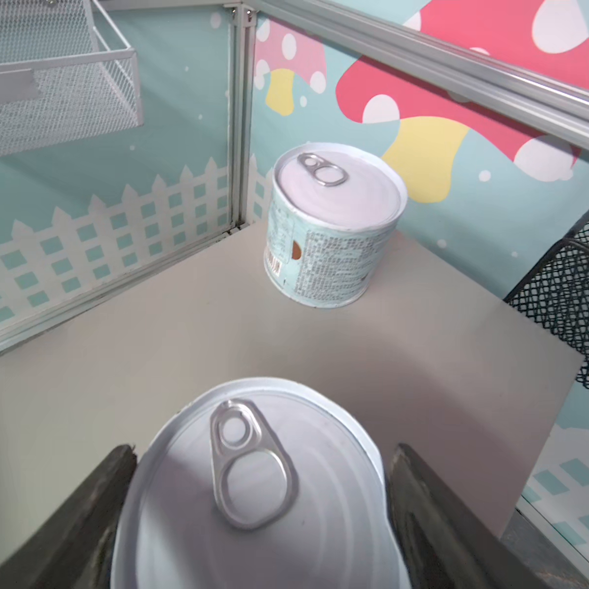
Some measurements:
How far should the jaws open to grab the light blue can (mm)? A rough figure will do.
67 millimetres
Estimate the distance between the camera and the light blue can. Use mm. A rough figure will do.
162 millimetres
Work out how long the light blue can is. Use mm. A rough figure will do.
95 millimetres
